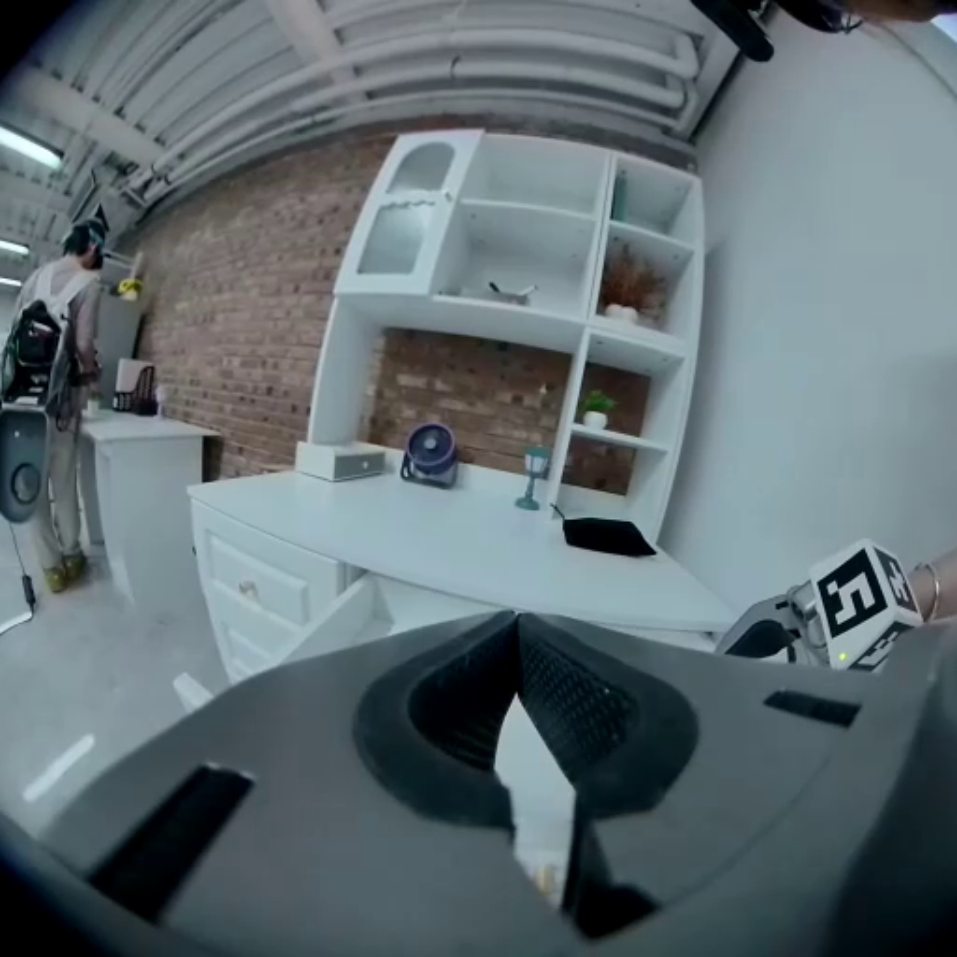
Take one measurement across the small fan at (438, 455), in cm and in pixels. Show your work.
Physical size ≈ 15.9 cm
Edges: (404, 455), (457, 455)
Size in pixels = 457 − 404 = 53 px
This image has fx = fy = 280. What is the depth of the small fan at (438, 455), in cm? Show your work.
Depth = focal length × physical size ÷ size in pixels = 280 × 15.9 ÷ 53 = 84.0 cm
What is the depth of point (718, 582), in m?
0.618
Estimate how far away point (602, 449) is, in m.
0.977
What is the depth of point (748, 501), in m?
0.578
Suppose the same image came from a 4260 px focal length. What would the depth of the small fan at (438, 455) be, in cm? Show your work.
Depth = focal length × physical size ÷ size in pixels = 4260 × 15.9 ÷ 53 = 1278.0 cm
